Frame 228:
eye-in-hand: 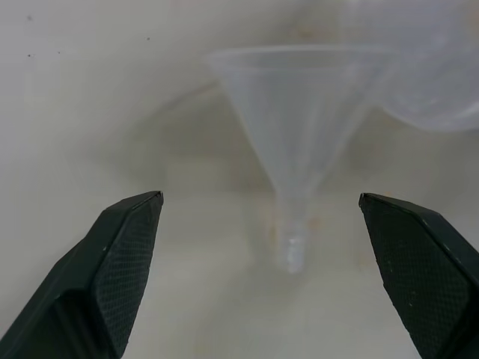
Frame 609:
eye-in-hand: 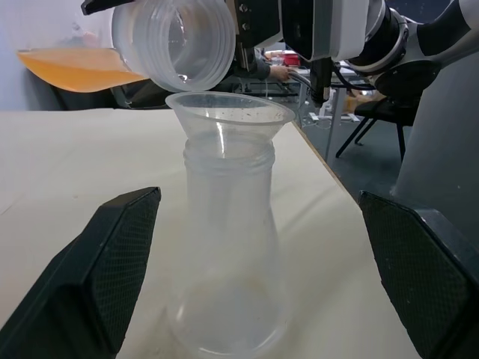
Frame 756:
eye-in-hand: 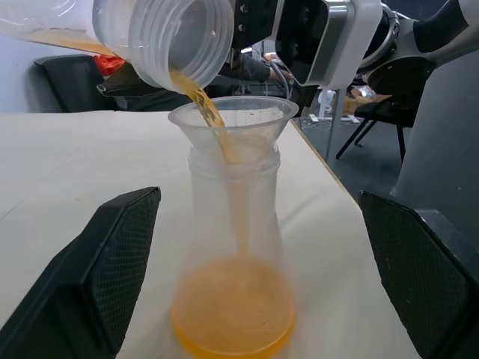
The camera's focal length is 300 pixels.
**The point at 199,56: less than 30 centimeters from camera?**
Yes.

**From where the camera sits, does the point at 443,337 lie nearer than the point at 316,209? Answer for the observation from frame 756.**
Yes.

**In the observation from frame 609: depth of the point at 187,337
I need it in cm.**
~18.4 centimeters.

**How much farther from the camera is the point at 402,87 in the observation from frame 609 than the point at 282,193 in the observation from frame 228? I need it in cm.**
20.9 centimeters.

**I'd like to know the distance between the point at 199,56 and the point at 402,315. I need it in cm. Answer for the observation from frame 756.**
~12.7 centimeters.

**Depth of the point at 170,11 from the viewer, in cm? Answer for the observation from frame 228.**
~10.7 centimeters.

